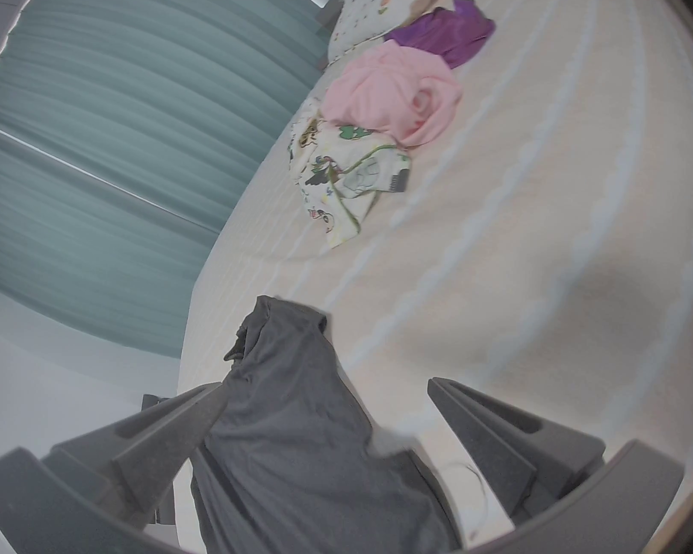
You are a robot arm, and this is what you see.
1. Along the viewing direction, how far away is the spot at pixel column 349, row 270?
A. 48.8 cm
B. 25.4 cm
B
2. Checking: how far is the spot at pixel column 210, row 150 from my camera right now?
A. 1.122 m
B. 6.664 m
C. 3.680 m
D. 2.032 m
A
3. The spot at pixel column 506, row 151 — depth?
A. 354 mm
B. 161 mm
B
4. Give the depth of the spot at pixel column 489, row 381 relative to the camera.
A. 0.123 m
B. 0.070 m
A
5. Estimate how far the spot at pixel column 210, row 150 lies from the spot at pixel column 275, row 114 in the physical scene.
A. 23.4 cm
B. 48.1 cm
B
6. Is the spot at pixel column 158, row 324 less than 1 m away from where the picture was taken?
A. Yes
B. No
B
